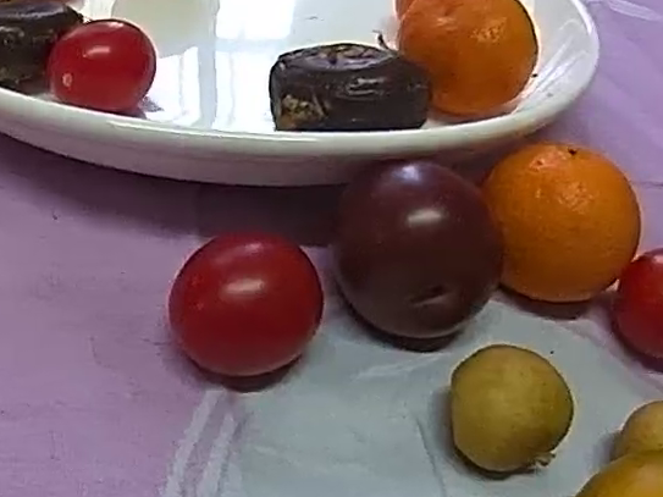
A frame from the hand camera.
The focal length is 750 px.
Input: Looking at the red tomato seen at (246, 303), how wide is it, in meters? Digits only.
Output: 0.032
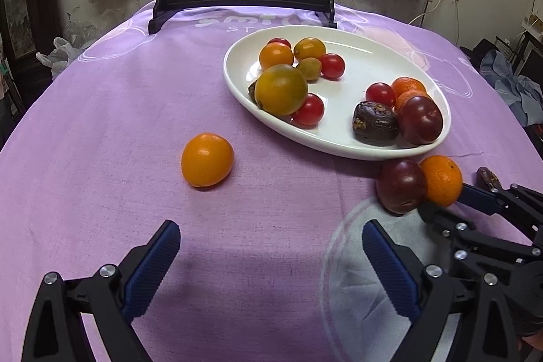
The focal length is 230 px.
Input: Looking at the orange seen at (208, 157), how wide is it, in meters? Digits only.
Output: 0.036
